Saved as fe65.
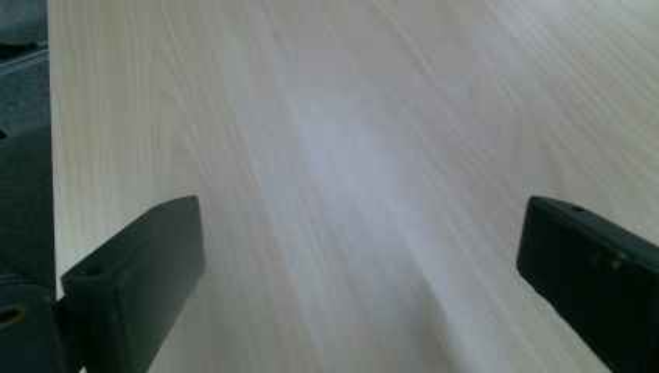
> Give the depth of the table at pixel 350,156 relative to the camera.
18.4 centimetres
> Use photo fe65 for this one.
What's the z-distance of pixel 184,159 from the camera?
18.8 centimetres
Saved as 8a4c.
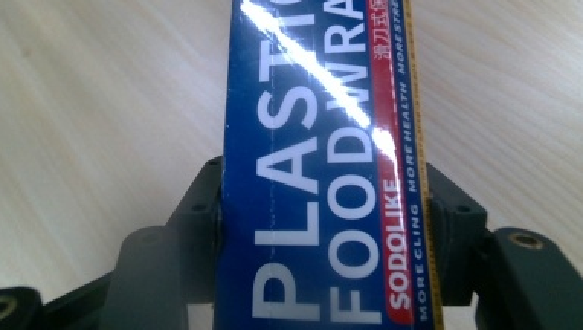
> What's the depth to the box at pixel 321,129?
6.8 centimetres
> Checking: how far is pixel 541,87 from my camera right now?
19.1 centimetres
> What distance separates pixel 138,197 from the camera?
17.4 centimetres
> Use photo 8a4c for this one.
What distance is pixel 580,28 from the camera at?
20.3 centimetres
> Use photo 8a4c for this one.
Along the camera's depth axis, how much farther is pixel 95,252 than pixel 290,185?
9.9 centimetres
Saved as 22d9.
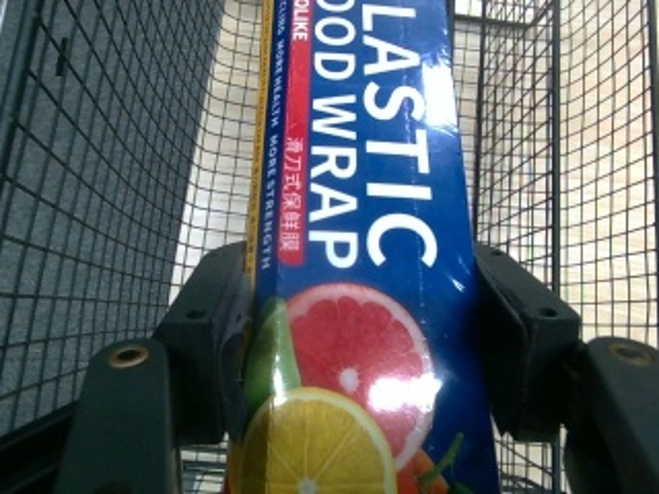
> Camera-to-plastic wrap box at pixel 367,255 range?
8.7 centimetres
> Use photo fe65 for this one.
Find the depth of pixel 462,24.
22.0 centimetres
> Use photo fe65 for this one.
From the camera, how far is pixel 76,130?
20.0 centimetres
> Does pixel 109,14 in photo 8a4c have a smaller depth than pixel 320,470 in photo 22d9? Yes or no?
no
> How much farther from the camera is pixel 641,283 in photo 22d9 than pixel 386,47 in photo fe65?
13.6 centimetres
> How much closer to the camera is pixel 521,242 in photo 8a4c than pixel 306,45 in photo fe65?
15.7 centimetres
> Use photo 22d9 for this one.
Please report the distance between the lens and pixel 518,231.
34.4 centimetres
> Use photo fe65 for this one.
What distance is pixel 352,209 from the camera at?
17.1 centimetres
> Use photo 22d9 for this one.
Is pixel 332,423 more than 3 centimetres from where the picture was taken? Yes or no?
yes
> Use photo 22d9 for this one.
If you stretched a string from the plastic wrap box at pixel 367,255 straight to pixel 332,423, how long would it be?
3.1 centimetres
